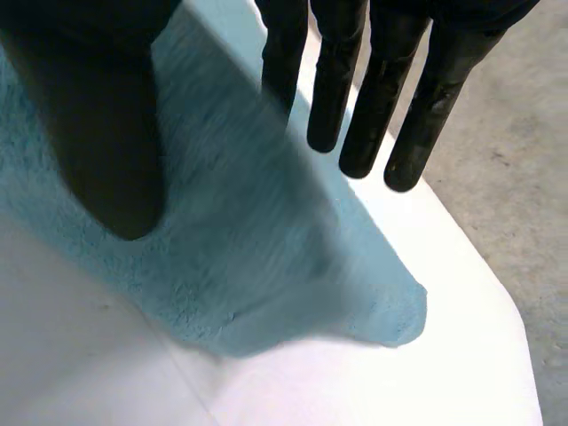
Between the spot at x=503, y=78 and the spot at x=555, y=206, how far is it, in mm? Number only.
204
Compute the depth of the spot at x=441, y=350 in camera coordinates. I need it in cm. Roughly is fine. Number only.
34
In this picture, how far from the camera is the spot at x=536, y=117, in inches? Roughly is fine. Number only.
19
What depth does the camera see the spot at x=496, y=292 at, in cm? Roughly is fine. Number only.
53
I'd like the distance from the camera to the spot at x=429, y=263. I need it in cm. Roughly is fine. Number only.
44
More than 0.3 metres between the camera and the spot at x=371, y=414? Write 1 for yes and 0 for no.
0
